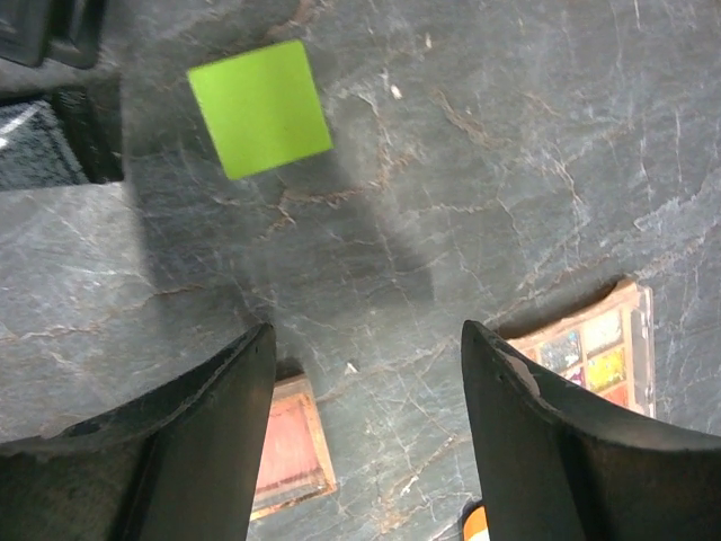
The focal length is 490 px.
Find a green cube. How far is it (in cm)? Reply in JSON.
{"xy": [254, 89], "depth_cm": 10.3}
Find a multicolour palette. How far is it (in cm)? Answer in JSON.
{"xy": [595, 346], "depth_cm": 18.9}
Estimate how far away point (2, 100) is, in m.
0.097
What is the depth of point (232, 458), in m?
0.102
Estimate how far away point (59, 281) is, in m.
0.128
